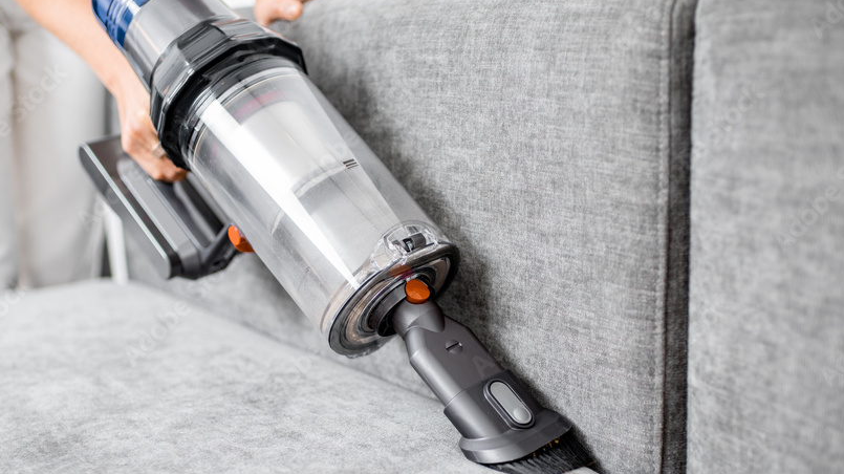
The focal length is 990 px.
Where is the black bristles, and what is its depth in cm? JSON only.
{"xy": [549, 459], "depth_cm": 65.0}
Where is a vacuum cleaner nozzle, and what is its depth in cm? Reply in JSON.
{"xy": [482, 393], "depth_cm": 66.7}
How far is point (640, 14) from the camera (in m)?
0.584
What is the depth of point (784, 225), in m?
0.540
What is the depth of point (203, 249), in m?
0.873
